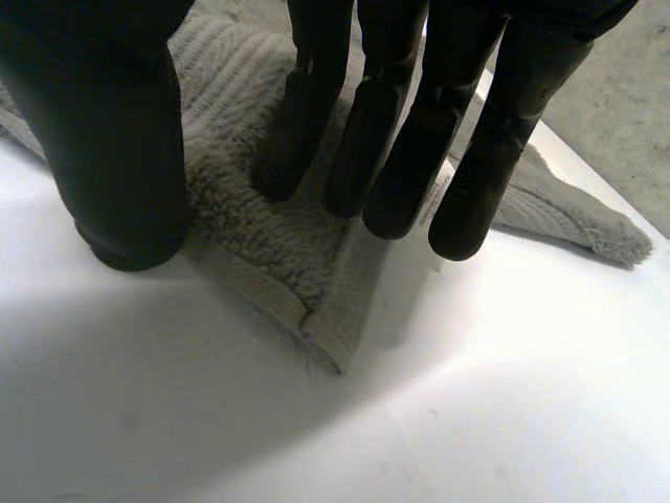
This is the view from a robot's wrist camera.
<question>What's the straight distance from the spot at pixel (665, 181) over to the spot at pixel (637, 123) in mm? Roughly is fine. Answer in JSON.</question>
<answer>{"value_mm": 79}</answer>
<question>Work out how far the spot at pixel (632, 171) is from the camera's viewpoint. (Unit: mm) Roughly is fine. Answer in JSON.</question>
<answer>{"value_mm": 511}</answer>
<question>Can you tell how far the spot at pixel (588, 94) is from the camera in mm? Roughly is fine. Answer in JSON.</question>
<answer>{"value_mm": 535}</answer>
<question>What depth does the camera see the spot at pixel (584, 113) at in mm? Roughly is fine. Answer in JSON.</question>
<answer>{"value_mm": 541}</answer>
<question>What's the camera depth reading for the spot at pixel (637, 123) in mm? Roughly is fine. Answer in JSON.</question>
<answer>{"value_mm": 502}</answer>
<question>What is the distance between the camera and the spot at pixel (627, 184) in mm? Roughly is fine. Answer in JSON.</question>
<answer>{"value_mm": 515}</answer>
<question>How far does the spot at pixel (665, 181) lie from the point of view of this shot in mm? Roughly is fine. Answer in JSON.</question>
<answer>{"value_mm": 489}</answer>
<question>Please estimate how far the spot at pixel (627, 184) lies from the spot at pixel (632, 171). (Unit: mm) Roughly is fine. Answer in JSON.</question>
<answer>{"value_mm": 17}</answer>
